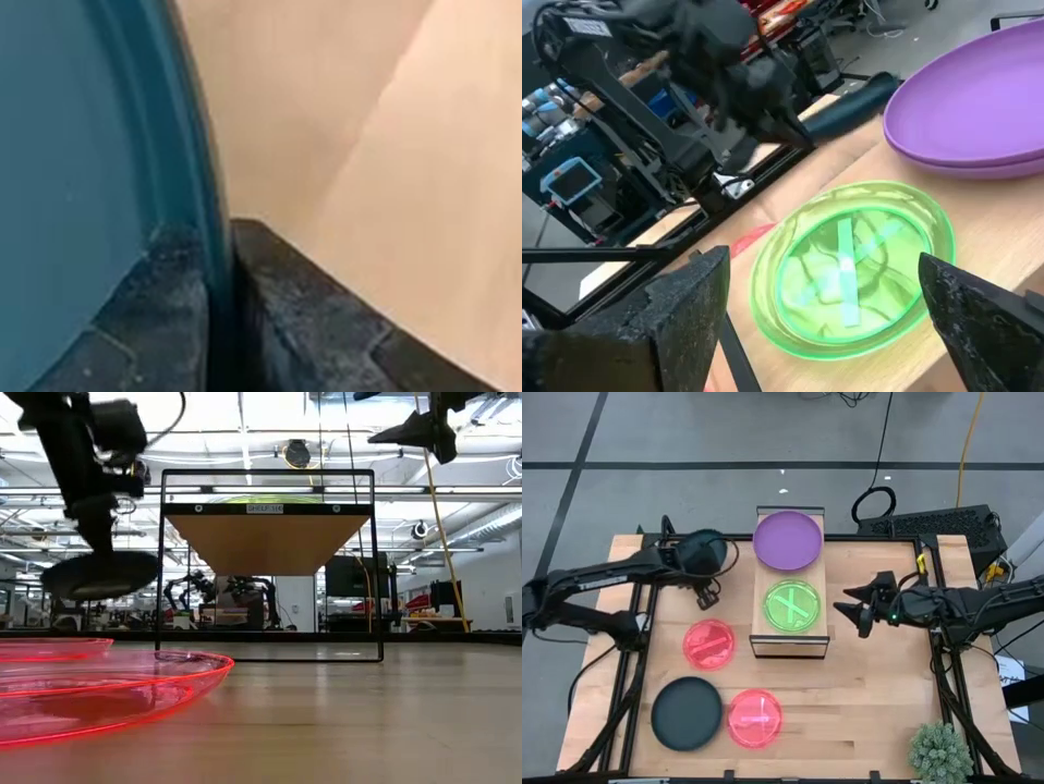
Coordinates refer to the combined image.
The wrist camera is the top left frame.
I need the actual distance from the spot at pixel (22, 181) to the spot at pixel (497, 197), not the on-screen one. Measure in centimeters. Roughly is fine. About 13 cm.
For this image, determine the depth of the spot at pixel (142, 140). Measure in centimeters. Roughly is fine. About 11 cm.
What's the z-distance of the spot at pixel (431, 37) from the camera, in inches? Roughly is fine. About 9 in.
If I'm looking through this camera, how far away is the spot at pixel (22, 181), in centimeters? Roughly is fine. About 12 cm.
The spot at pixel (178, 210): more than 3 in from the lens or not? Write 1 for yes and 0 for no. 1
